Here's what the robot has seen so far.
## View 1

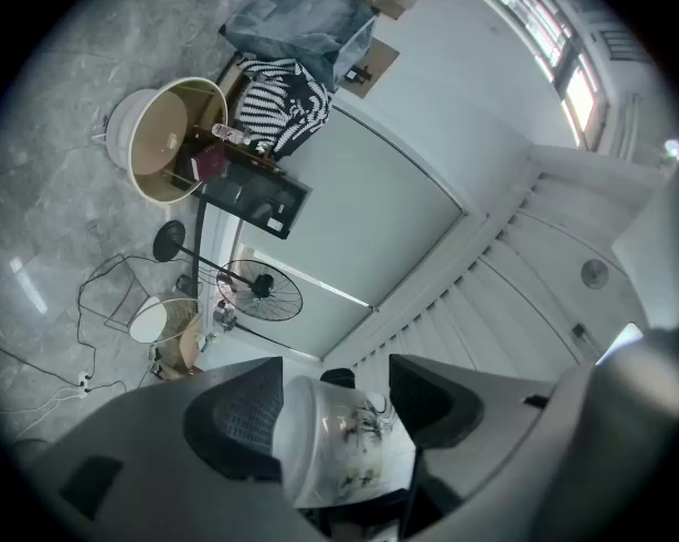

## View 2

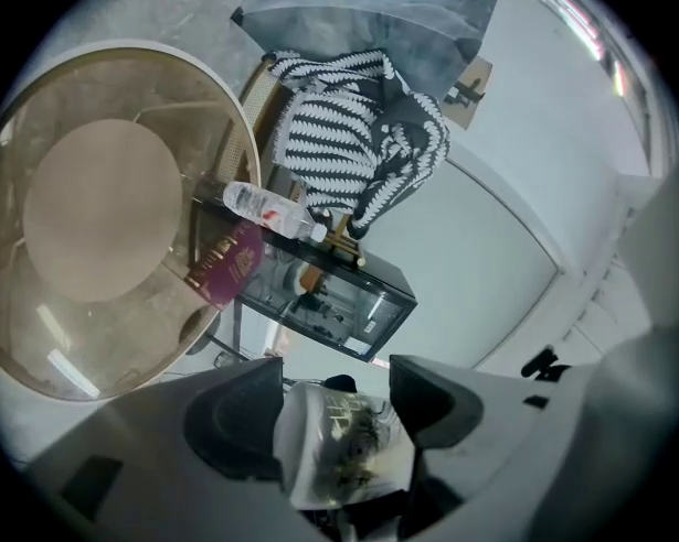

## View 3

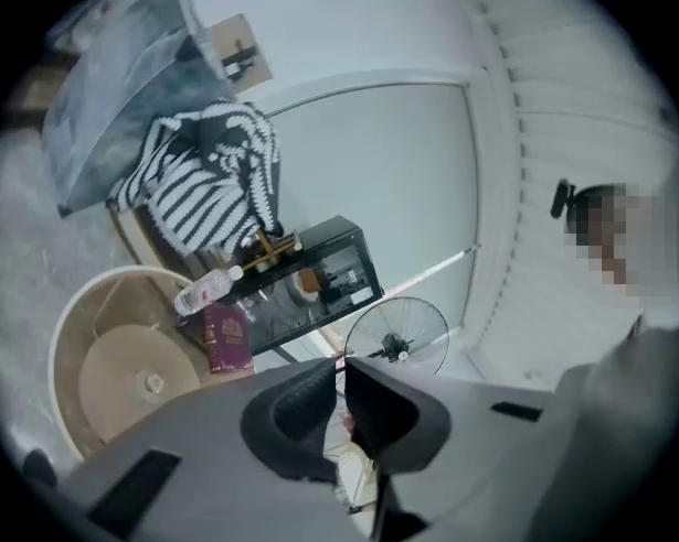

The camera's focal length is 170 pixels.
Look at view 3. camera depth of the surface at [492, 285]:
1.91m
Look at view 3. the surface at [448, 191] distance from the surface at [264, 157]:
1.56m
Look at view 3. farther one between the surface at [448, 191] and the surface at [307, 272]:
the surface at [448, 191]
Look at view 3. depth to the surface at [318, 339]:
1.73m
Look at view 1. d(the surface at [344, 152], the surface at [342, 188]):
0.36m
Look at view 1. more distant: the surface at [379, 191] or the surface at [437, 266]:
the surface at [437, 266]
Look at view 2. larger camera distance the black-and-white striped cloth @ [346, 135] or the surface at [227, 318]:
the surface at [227, 318]
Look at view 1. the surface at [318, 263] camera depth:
2.05m
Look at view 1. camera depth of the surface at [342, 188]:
1.60m
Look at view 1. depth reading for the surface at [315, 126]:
0.93m
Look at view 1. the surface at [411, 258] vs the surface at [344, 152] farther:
the surface at [411, 258]
